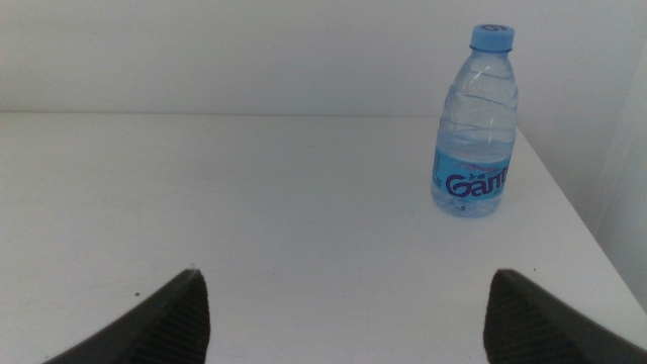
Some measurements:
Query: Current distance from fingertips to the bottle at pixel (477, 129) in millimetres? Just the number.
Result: 308
